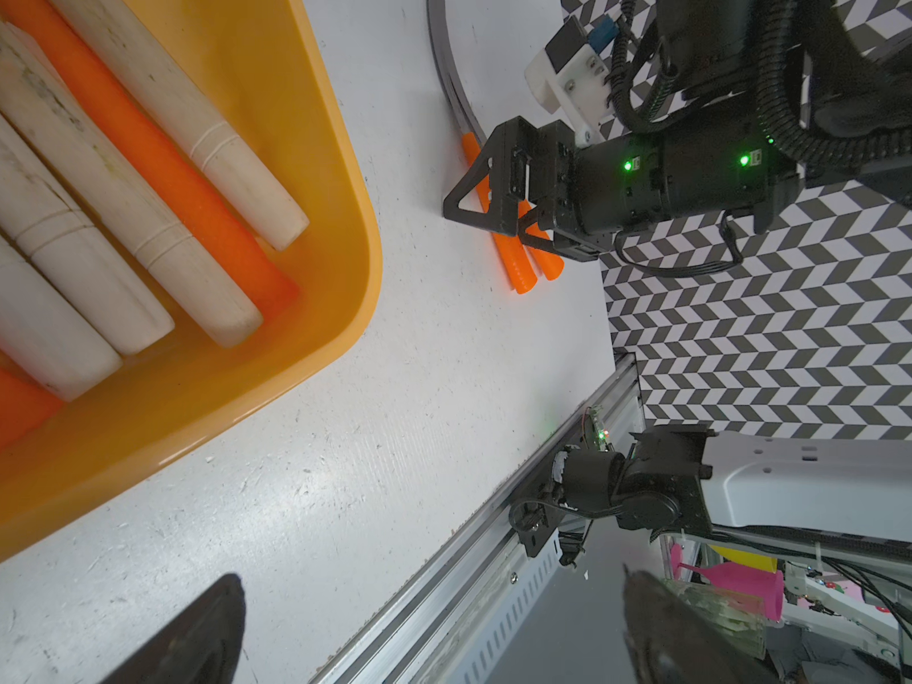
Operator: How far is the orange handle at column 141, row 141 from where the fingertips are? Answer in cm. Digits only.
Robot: 18.2
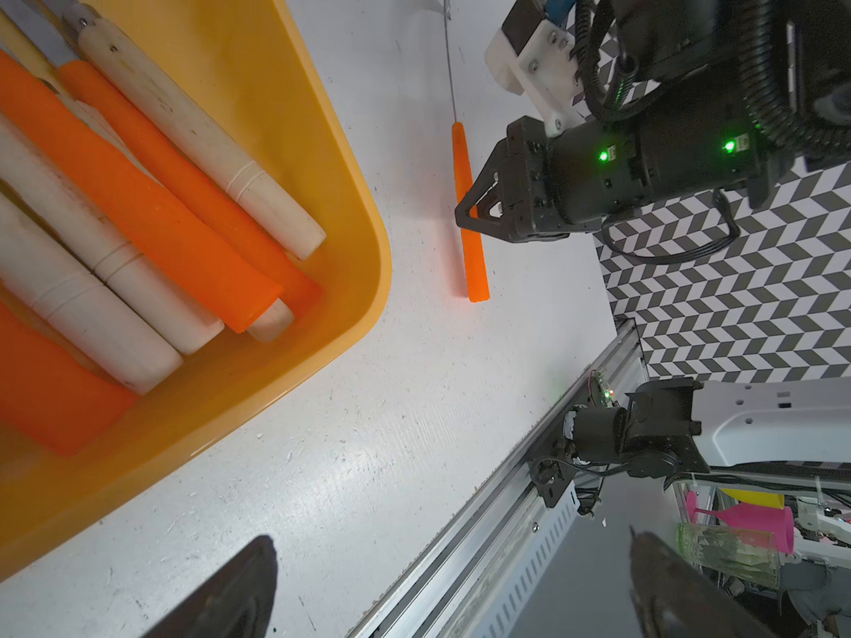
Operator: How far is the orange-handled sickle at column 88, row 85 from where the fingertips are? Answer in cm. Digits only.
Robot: 22.8
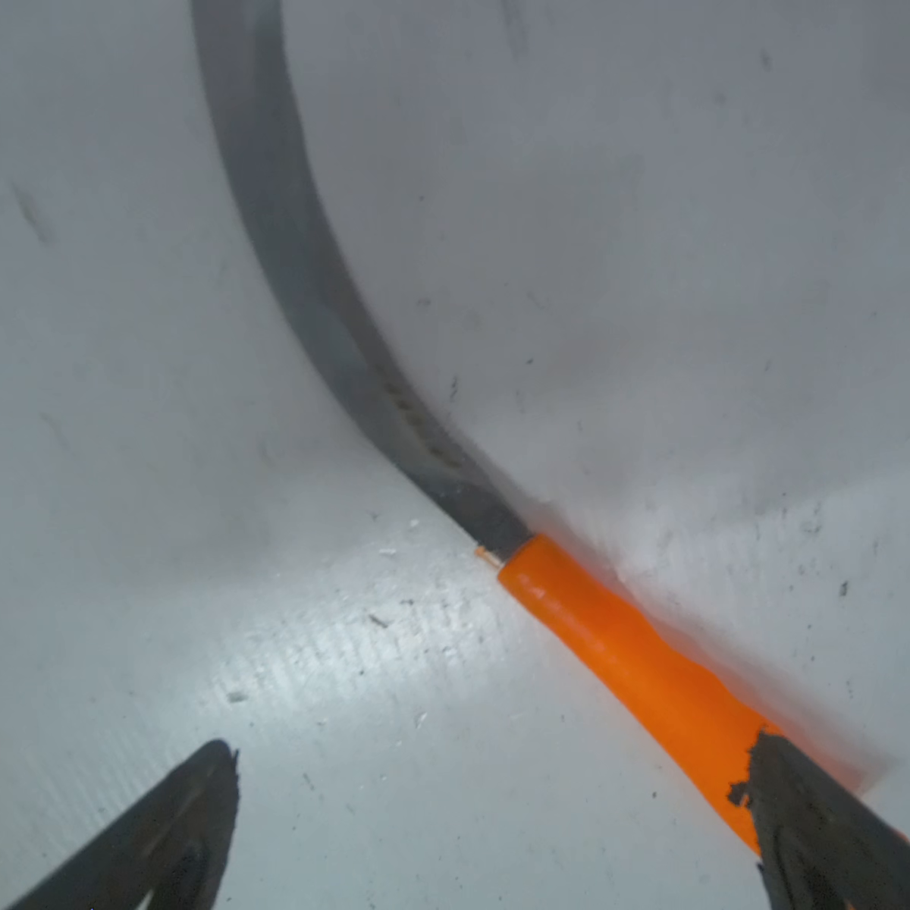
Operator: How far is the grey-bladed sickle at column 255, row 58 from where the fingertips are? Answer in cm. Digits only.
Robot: 12.3
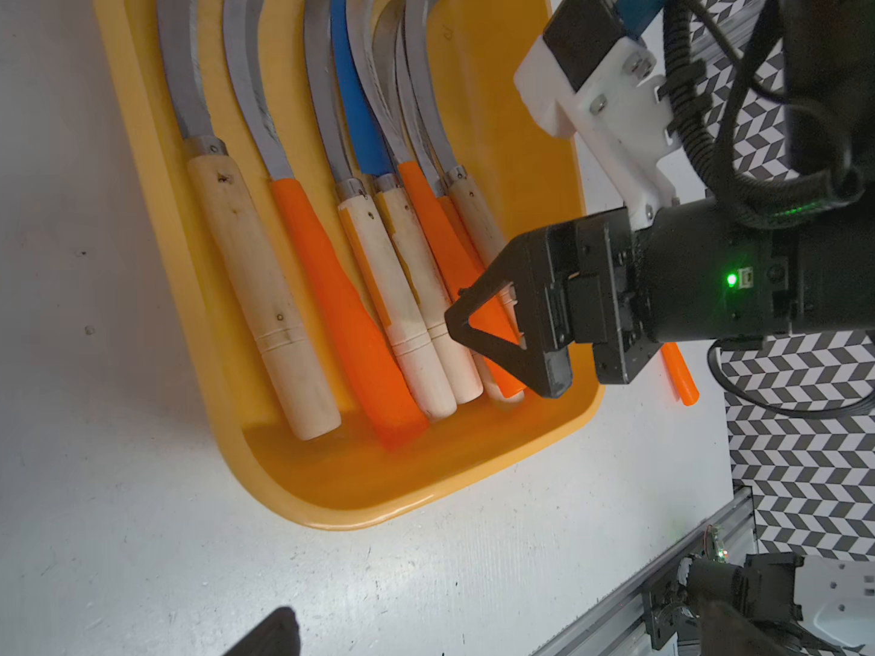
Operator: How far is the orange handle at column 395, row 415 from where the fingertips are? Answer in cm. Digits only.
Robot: 14.6
